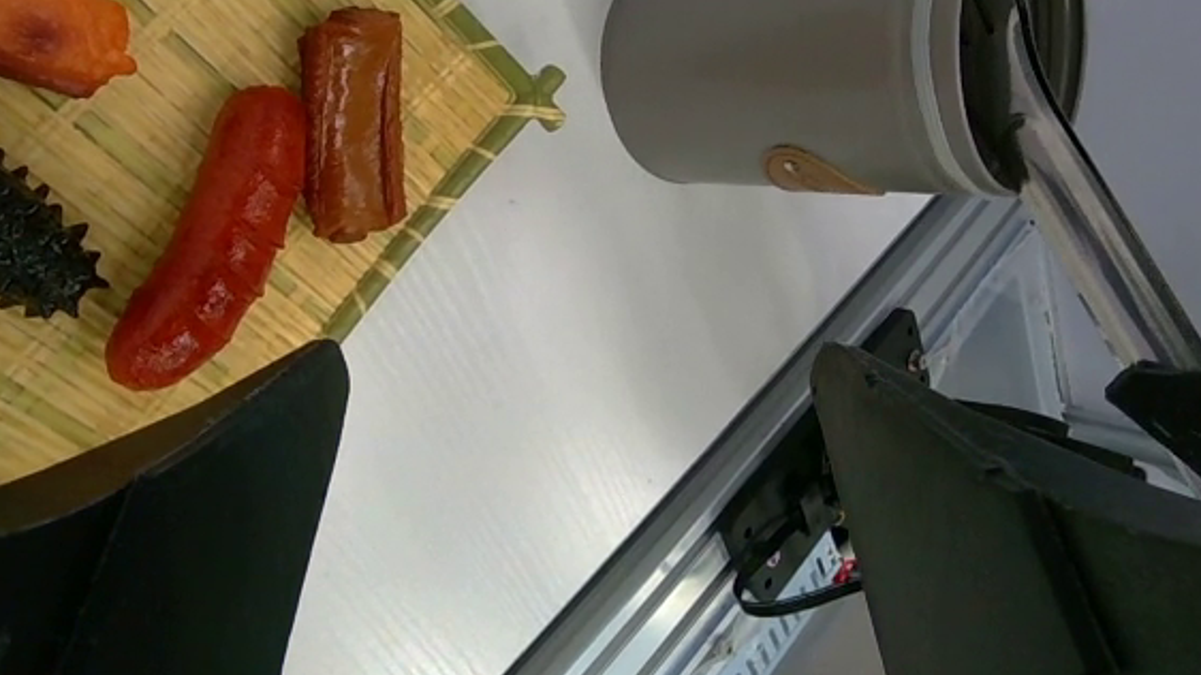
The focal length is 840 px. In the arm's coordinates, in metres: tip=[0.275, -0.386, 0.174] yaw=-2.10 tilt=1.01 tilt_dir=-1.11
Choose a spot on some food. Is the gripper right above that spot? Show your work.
Food: at (5, 3)
Where the gripper would land: (268, 287)
Offset right in the image ≈ -0.069 m
Offset up in the image ≈ 0.076 m
Image right, in the arm's axes = (cos(yaw), sin(yaw)) = (cos(-2.10), sin(-2.10)) = (-0.505, -0.863)
Image up, in the arm's axes = (-sin(yaw), cos(yaw)) = (0.863, -0.505)
Move = offset right × image right + offset up × image up = -0.069 × (-0.505, -0.863) + 0.076 × (0.863, -0.505) = (0.100, 0.021) m
New position = tip + move = (0.275, -0.386) + (0.100, 0.021) = (0.375, -0.365) m
Length of the move = √(0.100² + 0.021²) = 0.102 m
Lined up (within 0.02 m)? 0.102 ≥ 0.02, so no
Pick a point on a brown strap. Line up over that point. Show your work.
Brown strap: at (793, 169)
Where the gripper would land: (268, 287)
Offset right in the image ≈ 0.165 m
Offset up in the image ≈ 0.040 m
Image right, in the arm's axes = (cos(yaw), sin(yaw)) = (cos(-2.10), sin(-2.10)) = (-0.505, -0.863)
Image up, in the arm's axes = (-sin(yaw), cos(yaw)) = (0.863, -0.505)
Move = offset right × image right + offset up × image up = 0.165 × (-0.505, -0.863) + 0.040 × (0.863, -0.505) = (-0.049, -0.163) m
New position = tip + move = (0.275, -0.386) + (-0.049, -0.163) = (0.226, -0.549) m
Length of the move = √((-0.049)² + (-0.163)²) = 0.170 m
Lined up before moving (within 0.02 m)? 0.170 ≥ 0.02, so no
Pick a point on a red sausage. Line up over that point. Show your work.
Red sausage: at (210, 276)
Where the gripper would land: (268, 287)
Offset right in the image ≈ -0.024 m
Offset up in the image ≈ 0.007 m
Image right, in the arm's axes = (cos(yaw), sin(yaw)) = (cos(-2.10), sin(-2.10)) = (-0.505, -0.863)
Image up, in the arm's axes = (-sin(yaw), cos(yaw)) = (0.863, -0.505)
Move = offset right × image right + offset up × image up = -0.024 × (-0.505, -0.863) + 0.007 × (0.863, -0.505) = (0.018, 0.017) m
New position = tip + move = (0.275, -0.386) + (0.018, 0.017) = (0.293, -0.369) m
Length of the move = √(0.018² + 0.017²) = 0.025 m
Lined up before moving (within 0.02 m)? 0.025 ≥ 0.02, so no
